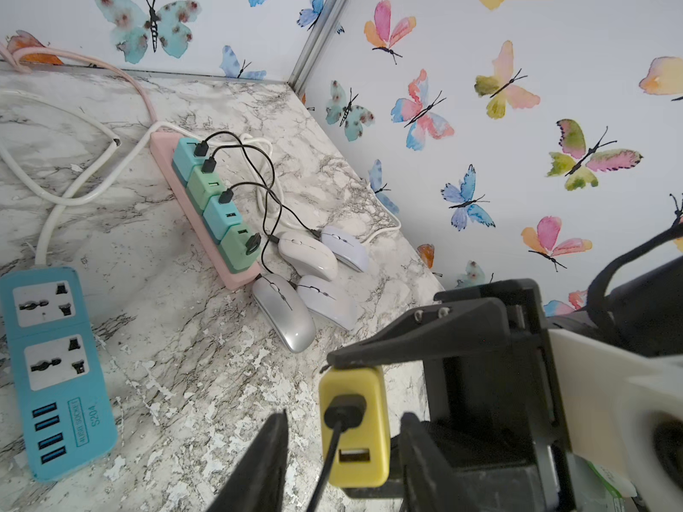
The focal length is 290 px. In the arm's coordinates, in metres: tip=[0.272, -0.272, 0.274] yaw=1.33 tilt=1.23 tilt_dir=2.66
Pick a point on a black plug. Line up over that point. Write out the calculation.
Black plug: pixel (345, 411)
Spot straight below the gripper: (174, 480)
Offset right in the image ~ 0.008 m
Offset up in the image ~ 0.006 m
Image right, in the arm's axes = (cos(yaw), sin(yaw)) = (cos(1.33), sin(1.33)) = (0.238, 0.971)
Image up, in the arm's axes = (-sin(yaw), cos(yaw)) = (-0.971, 0.238)
Move = offset right * image right + offset up * image up = 0.008 * (0.238, 0.971) + 0.006 * (-0.971, 0.238) = (-0.004, 0.009) m
Goal = tip + move = (0.272, -0.272) + (-0.004, 0.009) = (0.268, -0.263) m
Length of the move = sqrt((-0.004)**2 + 0.009**2) = 0.010 m
Lined up before moving (within 0.02 m)? 0.010 < 0.02, so yes
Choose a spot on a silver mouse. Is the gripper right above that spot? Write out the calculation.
Silver mouse: pixel (279, 301)
Spot straight below the gripper: (174, 480)
Offset right in the image ~ 0.063 m
Offset up in the image ~ 0.184 m
Image right, in the arm's axes = (cos(yaw), sin(yaw)) = (cos(1.33), sin(1.33)) = (0.238, 0.971)
Image up, in the arm's axes = (-sin(yaw), cos(yaw)) = (-0.971, 0.238)
Move = offset right * image right + offset up * image up = 0.063 * (0.238, 0.971) + 0.184 * (-0.971, 0.238) = (-0.164, 0.105) m
Goal = tip + move = (0.272, -0.272) + (-0.164, 0.105) = (0.108, -0.167) m
Length of the move = sqrt((-0.164)**2 + 0.105**2) = 0.195 m
Lined up (within 0.02 m)? 0.195 >= 0.02, so no
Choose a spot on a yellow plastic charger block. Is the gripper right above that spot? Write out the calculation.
Yellow plastic charger block: pixel (362, 457)
Spot straight below the gripper: (174, 480)
Offset right in the image ~ 0.021 m
Offset up in the image ~ -0.006 m (measured parallel to the ground, though from here the point appears above the landing spot)
Image right, in the arm's axes = (cos(yaw), sin(yaw)) = (cos(1.33), sin(1.33)) = (0.238, 0.971)
Image up, in the arm's axes = (-sin(yaw), cos(yaw)) = (-0.971, 0.238)
Move = offset right * image right + offset up * image up = 0.021 * (0.238, 0.971) + (-0.006) * (-0.971, 0.238) = (0.011, 0.019) m
Goal = tip + move = (0.272, -0.272) + (0.011, 0.019) = (0.283, -0.253) m
Length of the move = sqrt(0.011**2 + 0.019**2) = 0.022 m
Lined up (within 0.02 m)? 0.022 >= 0.02, so no
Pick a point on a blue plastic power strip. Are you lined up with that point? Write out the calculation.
Blue plastic power strip: pixel (68, 427)
Spot straight below the gripper: (174, 480)
Offset right in the image ~ -0.090 m
Offset up in the image ~ 0.025 m
Image right, in the arm's axes = (cos(yaw), sin(yaw)) = (cos(1.33), sin(1.33)) = (0.238, 0.971)
Image up, in the arm's axes = (-sin(yaw), cos(yaw)) = (-0.971, 0.238)
Move = offset right * image right + offset up * image up = -0.090 * (0.238, 0.971) + 0.025 * (-0.971, 0.238) = (-0.046, -0.081) m
Goal = tip + move = (0.272, -0.272) + (-0.046, -0.081) = (0.226, -0.353) m
Length of the move = sqrt((-0.046)**2 + (-0.081)**2) = 0.093 m
Lined up (within 0.02 m)? 0.093 >= 0.02, so no
